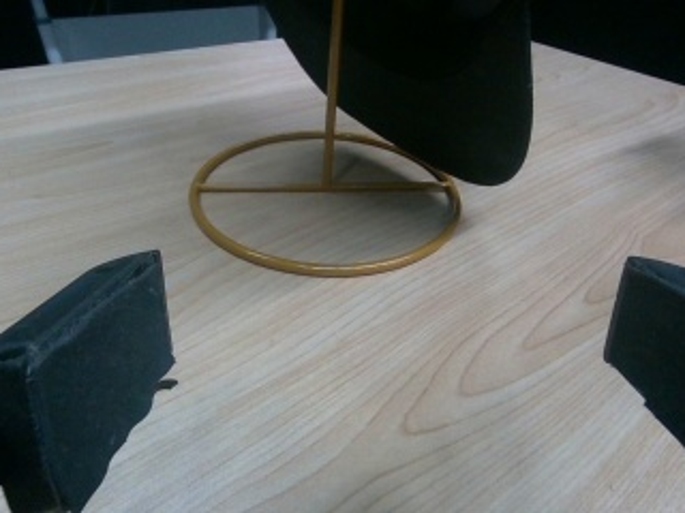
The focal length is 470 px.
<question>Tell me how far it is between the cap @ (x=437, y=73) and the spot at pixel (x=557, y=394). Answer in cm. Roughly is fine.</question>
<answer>14cm</answer>
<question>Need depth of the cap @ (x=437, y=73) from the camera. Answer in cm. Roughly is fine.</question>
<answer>21cm</answer>
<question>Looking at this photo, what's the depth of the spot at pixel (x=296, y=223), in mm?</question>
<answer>254mm</answer>
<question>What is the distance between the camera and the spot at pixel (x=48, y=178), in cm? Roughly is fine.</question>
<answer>28cm</answer>
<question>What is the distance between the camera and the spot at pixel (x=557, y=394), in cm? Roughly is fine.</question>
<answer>18cm</answer>
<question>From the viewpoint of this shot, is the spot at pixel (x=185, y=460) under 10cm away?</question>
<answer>no</answer>
